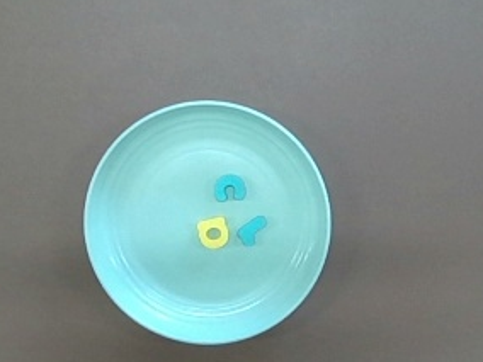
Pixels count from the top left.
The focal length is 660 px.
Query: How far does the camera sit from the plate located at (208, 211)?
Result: The depth is 54.9 cm.
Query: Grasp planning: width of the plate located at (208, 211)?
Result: It measures about 19.8 cm.
